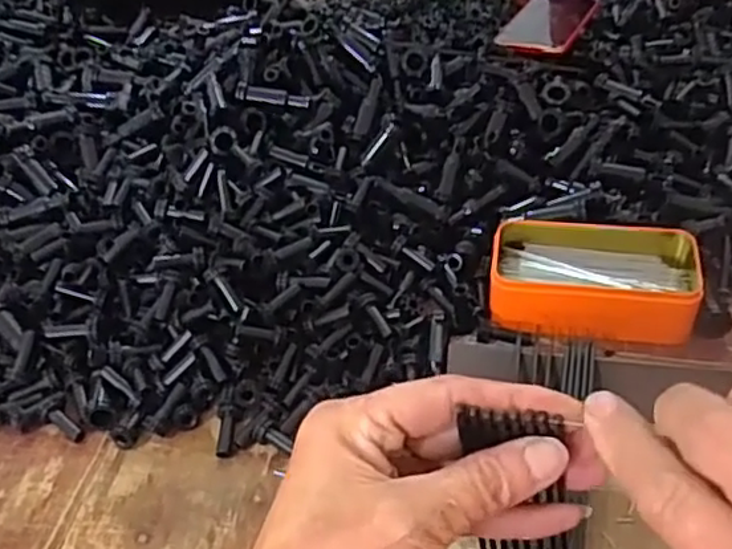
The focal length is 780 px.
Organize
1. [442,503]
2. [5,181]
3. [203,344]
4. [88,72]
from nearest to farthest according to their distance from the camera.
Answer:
[442,503], [203,344], [5,181], [88,72]

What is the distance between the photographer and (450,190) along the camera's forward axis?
2.148 ft

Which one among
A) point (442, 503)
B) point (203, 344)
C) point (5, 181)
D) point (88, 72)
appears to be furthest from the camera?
point (88, 72)

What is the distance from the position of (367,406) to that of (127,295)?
1.188 feet

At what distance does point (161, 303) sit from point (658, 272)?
0.374 metres

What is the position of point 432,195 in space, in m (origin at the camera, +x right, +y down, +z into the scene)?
(0.056, -0.066, 0.653)

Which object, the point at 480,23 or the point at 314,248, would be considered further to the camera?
the point at 480,23

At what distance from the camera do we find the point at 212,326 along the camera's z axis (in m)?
0.551

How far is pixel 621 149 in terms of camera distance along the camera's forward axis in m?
0.676

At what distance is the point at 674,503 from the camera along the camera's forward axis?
8.62 inches

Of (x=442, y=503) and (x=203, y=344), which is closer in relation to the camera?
(x=442, y=503)

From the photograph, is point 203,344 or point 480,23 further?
point 480,23

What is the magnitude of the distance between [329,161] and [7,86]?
336 millimetres

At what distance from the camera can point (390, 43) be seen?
0.727 m

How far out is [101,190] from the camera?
0.627m

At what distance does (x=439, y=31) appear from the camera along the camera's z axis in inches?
31.35

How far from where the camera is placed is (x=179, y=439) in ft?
1.742

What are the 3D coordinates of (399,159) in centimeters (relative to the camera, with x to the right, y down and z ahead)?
(2.9, -9.7, 66.4)

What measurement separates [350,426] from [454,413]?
1.43 inches

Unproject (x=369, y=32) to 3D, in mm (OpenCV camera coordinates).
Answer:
(3, -233, 752)

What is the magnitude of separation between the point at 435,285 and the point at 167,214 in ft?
0.694

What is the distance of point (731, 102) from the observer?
2.340ft

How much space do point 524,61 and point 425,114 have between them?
136 mm
